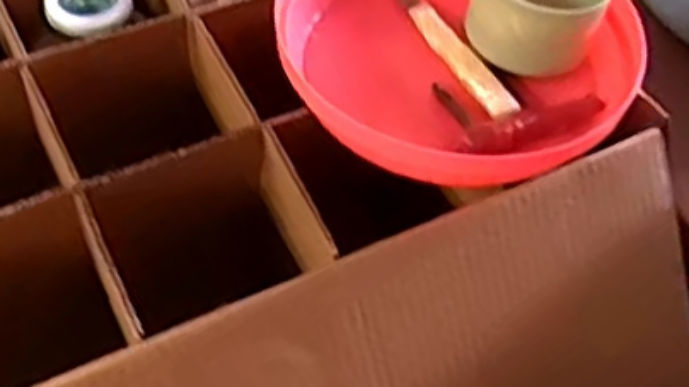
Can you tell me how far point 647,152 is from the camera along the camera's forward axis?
2.121 feet

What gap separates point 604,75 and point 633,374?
0.213 meters

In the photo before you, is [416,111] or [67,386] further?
[416,111]

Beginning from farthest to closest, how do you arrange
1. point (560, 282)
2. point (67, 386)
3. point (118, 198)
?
point (560, 282), point (118, 198), point (67, 386)

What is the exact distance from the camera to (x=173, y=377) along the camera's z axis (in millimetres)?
524

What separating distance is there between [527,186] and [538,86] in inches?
3.49

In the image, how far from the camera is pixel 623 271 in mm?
681

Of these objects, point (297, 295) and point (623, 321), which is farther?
point (623, 321)

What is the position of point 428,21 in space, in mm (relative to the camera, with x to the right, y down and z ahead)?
(59, -120, 680)

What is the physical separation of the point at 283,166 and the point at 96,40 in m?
0.179

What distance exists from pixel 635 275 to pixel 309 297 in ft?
0.856

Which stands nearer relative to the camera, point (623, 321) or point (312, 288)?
point (312, 288)

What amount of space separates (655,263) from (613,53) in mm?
149

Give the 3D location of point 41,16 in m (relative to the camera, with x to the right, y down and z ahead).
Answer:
(-0.213, -0.125, 0.695)

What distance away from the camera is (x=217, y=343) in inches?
20.89

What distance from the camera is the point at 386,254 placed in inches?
22.02

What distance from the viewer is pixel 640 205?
66.1 centimetres

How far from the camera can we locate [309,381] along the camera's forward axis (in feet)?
1.837

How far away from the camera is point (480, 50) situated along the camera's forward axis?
2.159ft

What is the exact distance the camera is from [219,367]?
53.4 centimetres

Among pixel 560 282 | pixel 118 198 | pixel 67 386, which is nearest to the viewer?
pixel 67 386

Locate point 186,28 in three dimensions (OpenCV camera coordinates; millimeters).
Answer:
(-108, -114, 674)

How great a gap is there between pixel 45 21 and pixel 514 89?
1.087ft
